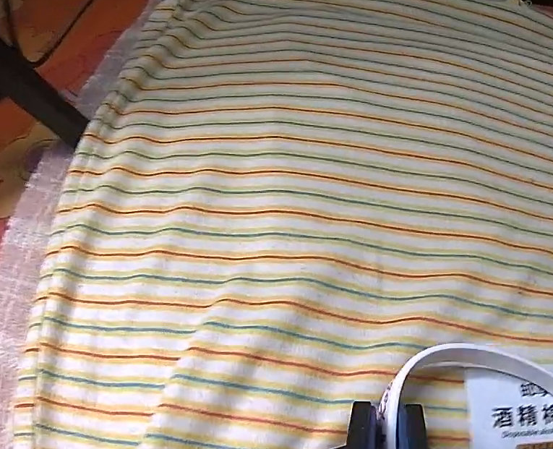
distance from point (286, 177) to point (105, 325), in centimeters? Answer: 8.5
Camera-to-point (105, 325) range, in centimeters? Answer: 14.3
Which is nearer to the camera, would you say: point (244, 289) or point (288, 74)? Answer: point (244, 289)
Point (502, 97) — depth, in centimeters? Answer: 19.7
